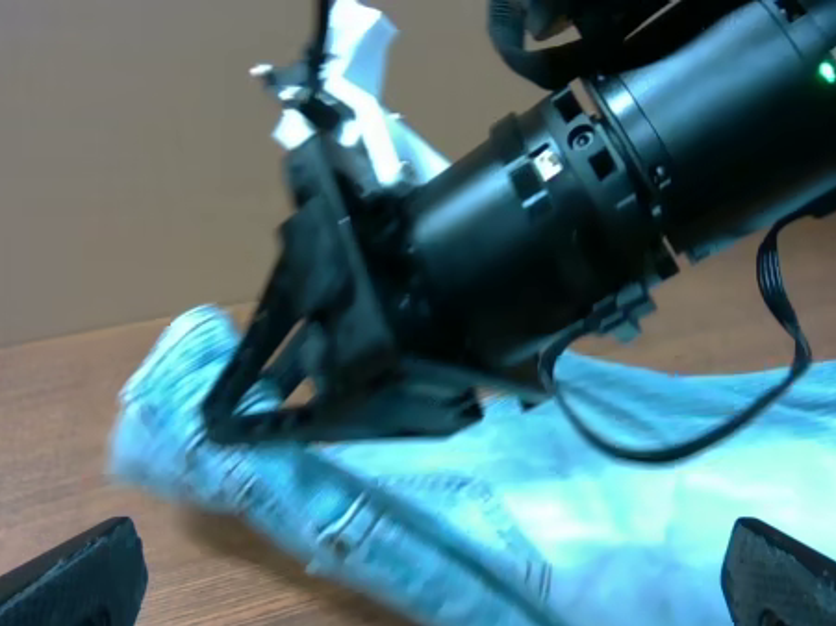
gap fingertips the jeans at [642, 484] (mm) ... 277
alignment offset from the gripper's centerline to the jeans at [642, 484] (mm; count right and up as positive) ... [115, -154]
